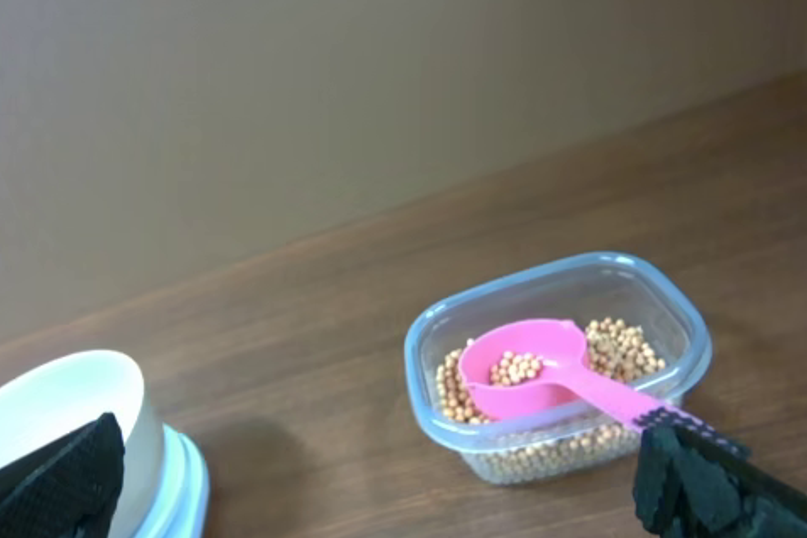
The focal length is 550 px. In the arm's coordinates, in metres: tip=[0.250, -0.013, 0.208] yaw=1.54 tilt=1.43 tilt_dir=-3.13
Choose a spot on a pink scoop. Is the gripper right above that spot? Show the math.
Pink scoop: pixel (569, 383)
Going straight down, the gripper lands: below the picture
Error right in the picture ≈ 0.048 m
Error up in the picture ≈ 0.132 m
Picture right, in the arm's axes = (cos(yaw), sin(yaw)) = (cos(1.54), sin(1.54)) = (0.031, 1.000)
Picture up, in the arm's axes = (-sin(yaw), cos(yaw)) = (-1.000, 0.031)
Move = error right × picture right + error up × picture up = 0.048 × (0.031, 1.000) + 0.132 × (-1.000, 0.031) = (-0.131, 0.052) m
New position = tip + move = (0.250, -0.013) + (-0.131, 0.052) = (0.119, 0.039) m
Length of the move = √((-0.131)² + 0.052²) = 0.141 m
Lined up (within 0.02 m)? 0.141 ≥ 0.02, so no
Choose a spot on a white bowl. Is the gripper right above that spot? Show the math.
White bowl: pixel (87, 384)
Going straight down, the gripper lands: below the picture
Error right in the picture ≈ -0.274 m
Error up in the picture ≈ 0.215 m
Picture right, in the arm's axes = (cos(yaw), sin(yaw)) = (cos(1.54), sin(1.54)) = (0.031, 1.000)
Picture up, in the arm's axes = (-sin(yaw), cos(yaw)) = (-1.000, 0.031)
Move = error right × picture right + error up × picture up = -0.274 × (0.031, 1.000) + 0.215 × (-1.000, 0.031) = (-0.223, -0.267) m
New position = tip + move = (0.250, -0.013) + (-0.223, -0.267) = (0.027, -0.280) m
Length of the move = √((-0.223)² + (-0.267)²) = 0.348 m
Lined up (within 0.02 m)? 0.348 ≥ 0.02, so no
